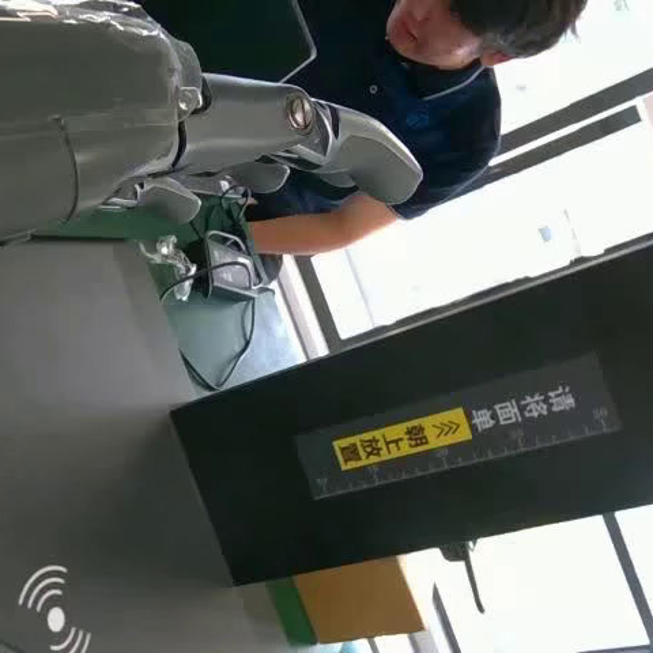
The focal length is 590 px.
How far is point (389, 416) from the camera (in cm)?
38.0
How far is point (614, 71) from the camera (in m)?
2.20
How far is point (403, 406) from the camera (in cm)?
37.7
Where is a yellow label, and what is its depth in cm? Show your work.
Location: (436, 431)
Endpoints: (336, 457), (467, 423)
Size in pixels = sqrt((467 - 336)^2 + (457 - 423)^2) = 135 px
Physical size: about 8.9 cm
Depth = focal length * physical size / size in pixels = 590 * 8.9 / 135 = 38.9 cm
